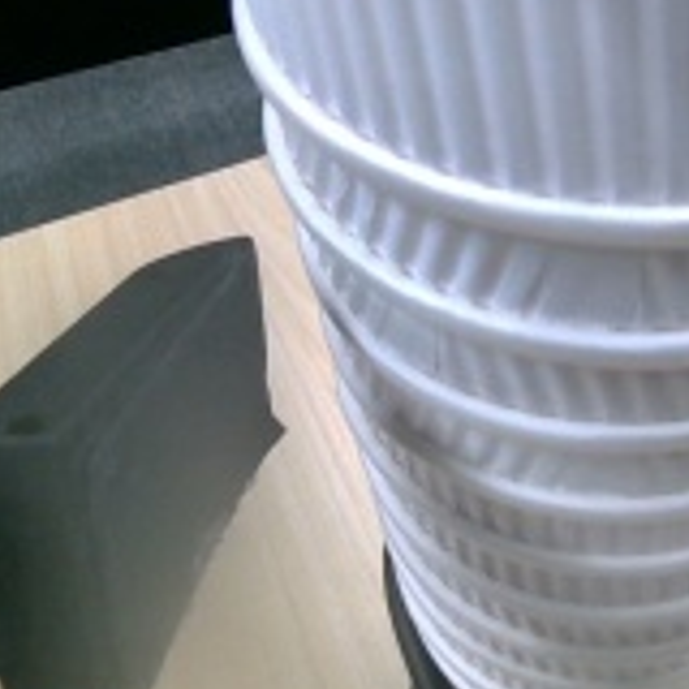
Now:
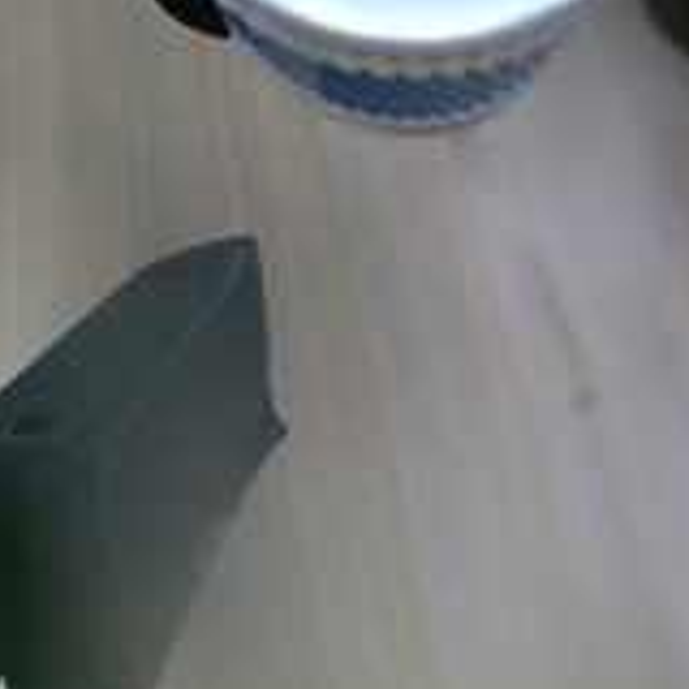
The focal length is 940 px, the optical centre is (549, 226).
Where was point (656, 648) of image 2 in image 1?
out of view
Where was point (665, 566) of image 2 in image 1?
out of view
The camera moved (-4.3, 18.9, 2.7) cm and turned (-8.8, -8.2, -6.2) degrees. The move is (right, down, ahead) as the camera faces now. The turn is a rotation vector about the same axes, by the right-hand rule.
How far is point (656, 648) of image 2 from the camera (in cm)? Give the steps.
Same point in image 1: out of view, so can't triangulate
Depth by eye ~ 17.6 cm
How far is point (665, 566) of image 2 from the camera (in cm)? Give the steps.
Same point in image 1: out of view, so can't triangulate
Depth by eye ~ 18.5 cm
